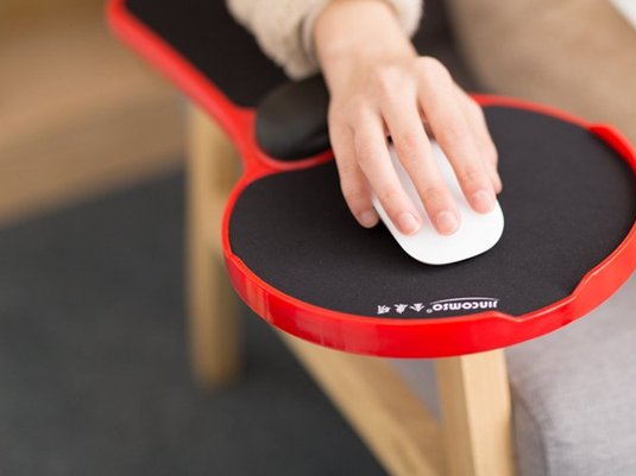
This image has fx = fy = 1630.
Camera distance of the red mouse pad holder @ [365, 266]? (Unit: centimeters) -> 76.1 centimeters
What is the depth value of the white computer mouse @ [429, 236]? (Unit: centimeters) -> 76.9 centimeters
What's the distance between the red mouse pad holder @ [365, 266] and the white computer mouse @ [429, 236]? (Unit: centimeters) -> 3.4 centimeters
